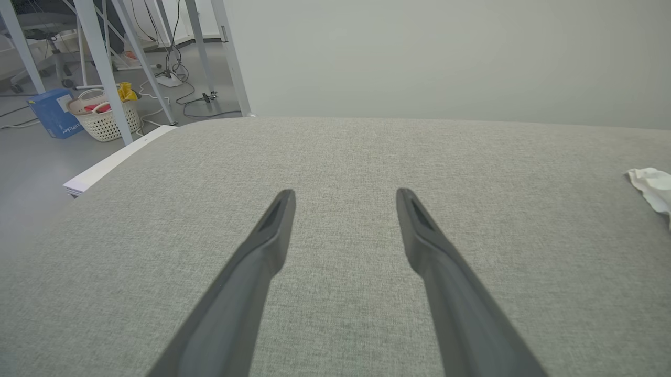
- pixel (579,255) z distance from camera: 0.179 m.
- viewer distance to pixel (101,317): 0.165 m.
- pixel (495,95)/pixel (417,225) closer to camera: Pixel (417,225).
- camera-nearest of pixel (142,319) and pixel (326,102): Pixel (142,319).
